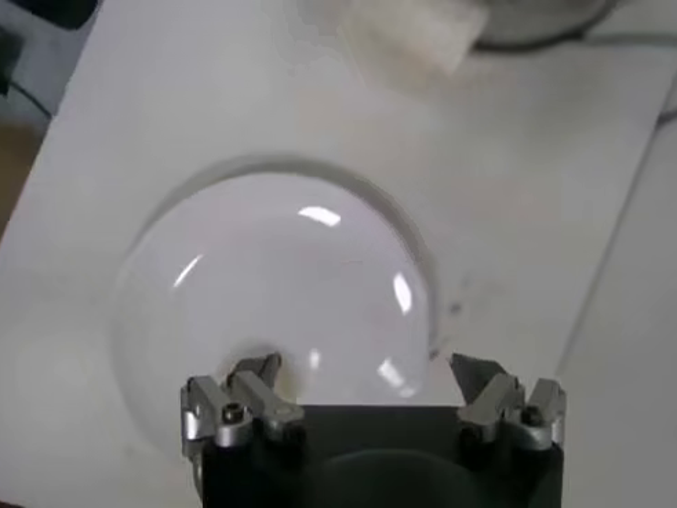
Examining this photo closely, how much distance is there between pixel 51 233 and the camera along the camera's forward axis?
1.399 feet

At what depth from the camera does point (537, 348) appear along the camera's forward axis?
0.506 m

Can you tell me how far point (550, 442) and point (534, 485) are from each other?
2.2 cm

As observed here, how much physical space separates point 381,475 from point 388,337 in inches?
13.89

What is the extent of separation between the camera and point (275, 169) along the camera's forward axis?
45.4 centimetres

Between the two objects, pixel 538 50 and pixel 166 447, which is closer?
pixel 166 447

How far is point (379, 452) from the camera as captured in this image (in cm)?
13.5

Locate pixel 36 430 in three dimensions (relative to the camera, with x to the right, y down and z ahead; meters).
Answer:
(-0.289, 0.168, 0.433)

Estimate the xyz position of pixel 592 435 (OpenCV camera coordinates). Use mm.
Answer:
(252, 180, 441)

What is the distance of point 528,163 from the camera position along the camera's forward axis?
493 mm

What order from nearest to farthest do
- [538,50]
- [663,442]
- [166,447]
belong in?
[663,442]
[166,447]
[538,50]

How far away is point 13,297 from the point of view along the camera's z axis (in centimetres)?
42.4

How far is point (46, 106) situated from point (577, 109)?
91.9cm

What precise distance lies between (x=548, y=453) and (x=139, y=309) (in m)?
0.390

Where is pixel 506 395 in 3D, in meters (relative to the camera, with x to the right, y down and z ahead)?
(0.062, 0.052, 0.164)

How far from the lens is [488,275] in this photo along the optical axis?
0.494 metres

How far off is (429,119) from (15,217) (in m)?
0.413

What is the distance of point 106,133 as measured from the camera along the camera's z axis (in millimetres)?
430

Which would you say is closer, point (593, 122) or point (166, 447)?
point (166, 447)

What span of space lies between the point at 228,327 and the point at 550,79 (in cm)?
43.7

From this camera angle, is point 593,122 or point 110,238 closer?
point 110,238

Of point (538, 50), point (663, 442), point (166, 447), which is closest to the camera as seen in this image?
point (663, 442)

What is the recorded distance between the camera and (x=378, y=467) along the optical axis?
0.418ft
